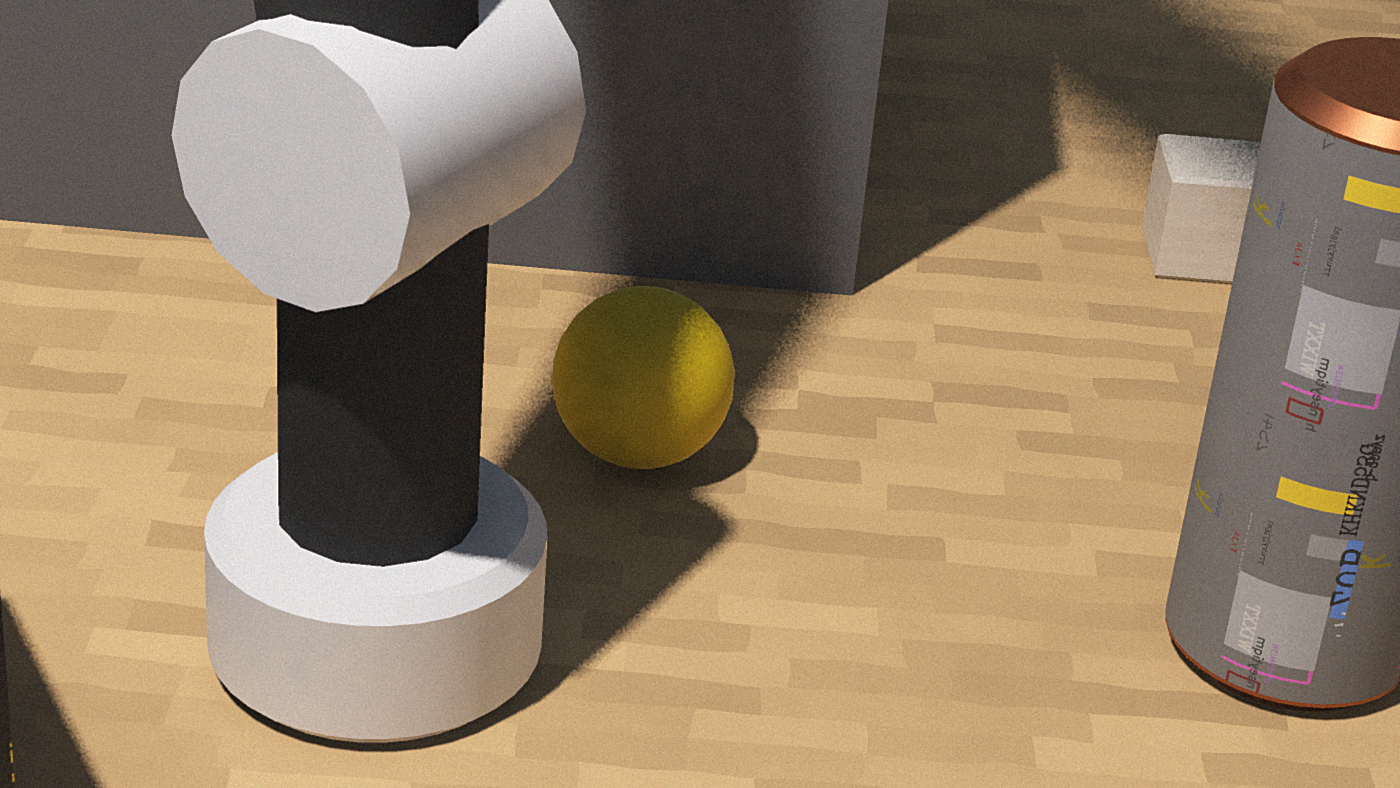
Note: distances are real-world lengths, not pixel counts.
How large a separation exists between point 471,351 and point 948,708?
5.03 inches

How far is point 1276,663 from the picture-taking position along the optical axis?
1.706 ft

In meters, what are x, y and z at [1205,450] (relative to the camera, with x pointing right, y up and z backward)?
(0.105, -0.012, -0.521)

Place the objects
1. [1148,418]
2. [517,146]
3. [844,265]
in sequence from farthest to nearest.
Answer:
[844,265] > [1148,418] > [517,146]

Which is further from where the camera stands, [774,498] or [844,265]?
[844,265]

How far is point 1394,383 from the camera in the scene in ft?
1.591

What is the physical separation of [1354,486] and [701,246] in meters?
0.227

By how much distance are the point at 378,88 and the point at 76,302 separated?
242 millimetres

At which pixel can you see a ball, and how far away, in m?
[643,377], 0.566 m

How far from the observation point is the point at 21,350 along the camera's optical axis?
61.9 cm

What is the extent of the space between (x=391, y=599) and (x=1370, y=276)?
196 millimetres

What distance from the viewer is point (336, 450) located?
475 mm

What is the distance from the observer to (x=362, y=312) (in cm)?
46.0

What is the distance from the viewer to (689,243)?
2.209 ft

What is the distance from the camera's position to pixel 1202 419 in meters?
0.635

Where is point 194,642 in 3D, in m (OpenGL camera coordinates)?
(-0.105, -0.052, -0.520)

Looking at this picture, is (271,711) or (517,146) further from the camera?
(271,711)

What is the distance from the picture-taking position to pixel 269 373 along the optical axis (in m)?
0.619
